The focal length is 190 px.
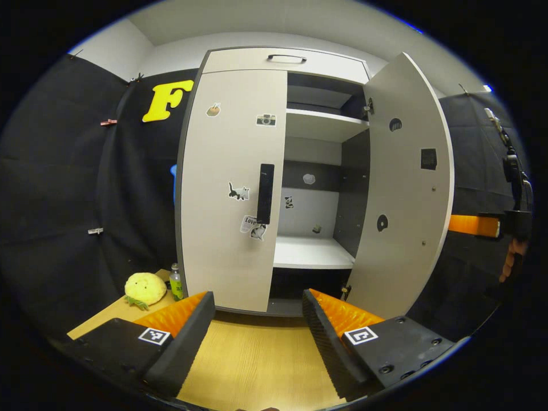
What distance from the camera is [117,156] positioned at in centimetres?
71.4

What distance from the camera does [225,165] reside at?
418 mm

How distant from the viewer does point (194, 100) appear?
0.394m

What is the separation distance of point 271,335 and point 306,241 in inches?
17.08

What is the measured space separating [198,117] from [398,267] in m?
0.609

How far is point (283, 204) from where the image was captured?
749mm

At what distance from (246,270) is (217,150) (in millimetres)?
358

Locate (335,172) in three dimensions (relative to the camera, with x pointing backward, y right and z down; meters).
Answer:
(-0.716, 0.258, -0.156)

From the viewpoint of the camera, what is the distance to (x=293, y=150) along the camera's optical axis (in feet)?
2.345

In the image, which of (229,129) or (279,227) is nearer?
(229,129)

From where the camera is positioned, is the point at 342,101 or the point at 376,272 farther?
the point at 342,101

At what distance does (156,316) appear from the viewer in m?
0.082

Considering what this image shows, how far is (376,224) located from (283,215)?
0.421m

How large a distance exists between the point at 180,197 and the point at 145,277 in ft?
1.631

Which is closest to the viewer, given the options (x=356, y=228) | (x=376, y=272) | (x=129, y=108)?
(x=376, y=272)

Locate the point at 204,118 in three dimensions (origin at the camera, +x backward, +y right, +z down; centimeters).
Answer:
(-40.1, -17.5, -26.0)

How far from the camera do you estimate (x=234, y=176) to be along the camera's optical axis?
421 mm

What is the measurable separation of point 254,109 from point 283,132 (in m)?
0.103

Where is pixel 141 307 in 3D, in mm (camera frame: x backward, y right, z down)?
(-477, -518, 473)

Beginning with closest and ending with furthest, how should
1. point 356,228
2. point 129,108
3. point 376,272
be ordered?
point 376,272 < point 356,228 < point 129,108

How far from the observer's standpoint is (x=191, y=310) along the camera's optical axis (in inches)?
4.01

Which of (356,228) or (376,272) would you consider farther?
(356,228)

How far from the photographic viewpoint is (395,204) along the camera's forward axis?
32.3 cm
